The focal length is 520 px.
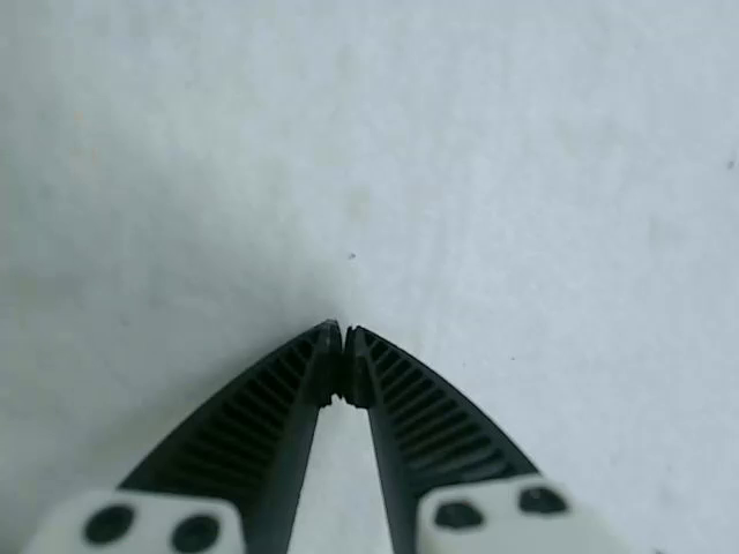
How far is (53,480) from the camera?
13.1cm

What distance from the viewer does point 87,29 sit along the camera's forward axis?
12.5 cm

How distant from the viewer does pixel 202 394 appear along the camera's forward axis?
0.458 feet

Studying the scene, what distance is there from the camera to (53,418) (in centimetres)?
13.0

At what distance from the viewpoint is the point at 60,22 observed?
12.3 cm

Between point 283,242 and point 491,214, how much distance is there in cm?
6.6

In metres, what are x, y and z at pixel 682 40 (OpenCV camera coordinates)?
(0.102, -0.080, 0.176)

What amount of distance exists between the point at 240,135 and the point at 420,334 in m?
0.077

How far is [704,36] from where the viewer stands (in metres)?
0.180

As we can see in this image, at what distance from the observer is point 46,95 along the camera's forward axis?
0.404 ft

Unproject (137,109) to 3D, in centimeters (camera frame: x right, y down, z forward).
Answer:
(-6.0, -4.2, 13.0)

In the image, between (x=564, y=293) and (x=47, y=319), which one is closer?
(x=47, y=319)

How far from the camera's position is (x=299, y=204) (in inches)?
5.68

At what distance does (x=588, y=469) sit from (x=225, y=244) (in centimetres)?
15.0

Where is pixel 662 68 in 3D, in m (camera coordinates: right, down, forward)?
(0.095, -0.071, 0.177)

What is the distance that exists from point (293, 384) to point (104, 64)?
0.091 m

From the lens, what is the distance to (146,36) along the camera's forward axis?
12.9 centimetres

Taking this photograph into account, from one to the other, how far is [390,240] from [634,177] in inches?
3.58
